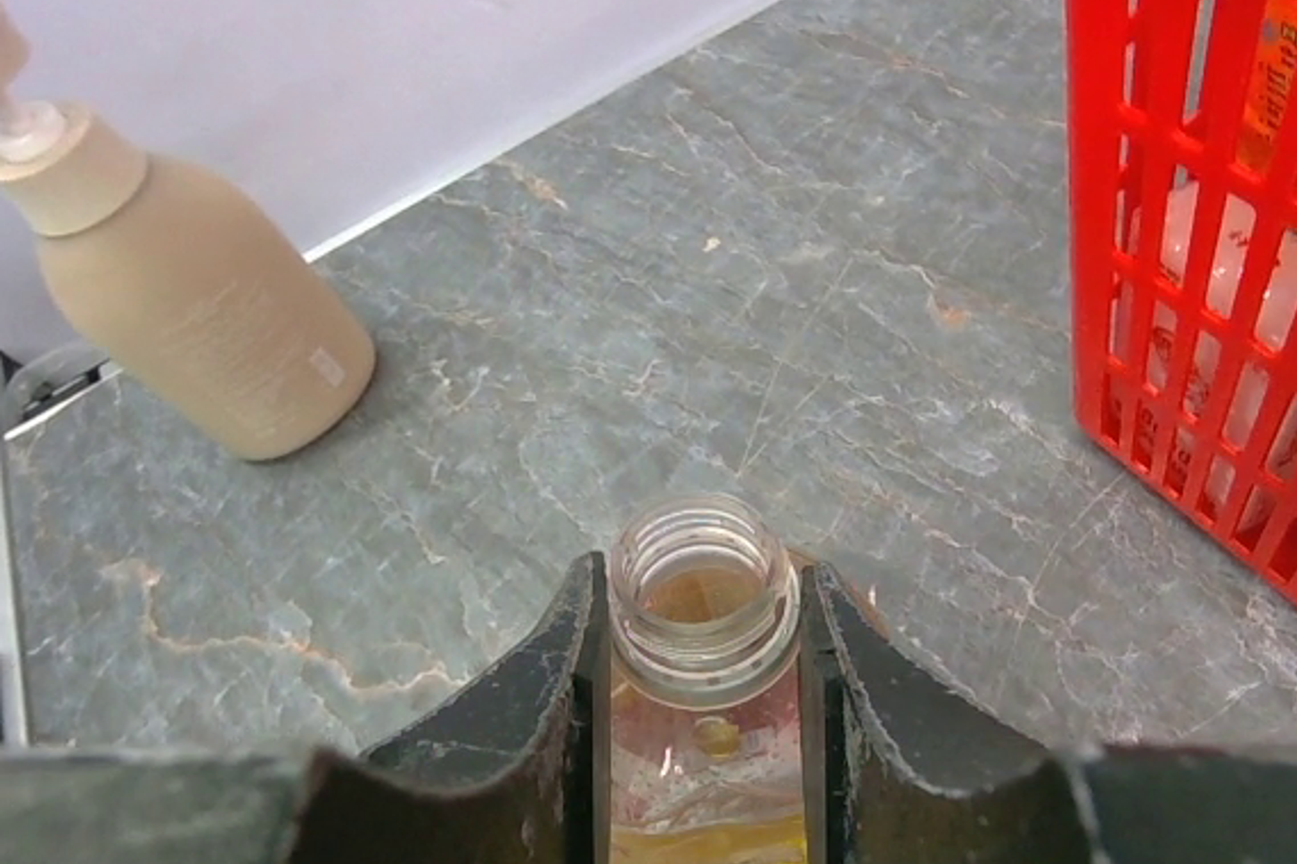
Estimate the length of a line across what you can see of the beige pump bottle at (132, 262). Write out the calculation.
Physical size ≈ 8.1 cm
Edge pixels: (78, 332), (205, 171)
Size in pixels = √((205 − 78)² + (332 − 171)²) = 205 px
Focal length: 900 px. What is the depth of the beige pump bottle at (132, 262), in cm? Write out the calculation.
Depth = focal length × physical size / size in pixels = 900 × 8.1 / 205 = 35.6 cm
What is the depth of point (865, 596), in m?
0.34
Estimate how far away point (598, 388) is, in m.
0.42
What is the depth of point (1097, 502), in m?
0.34
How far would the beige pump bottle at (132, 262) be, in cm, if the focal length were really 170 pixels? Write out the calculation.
Depth = focal length × physical size / size in pixels = 170 × 8.1 / 205 = 6.7 cm
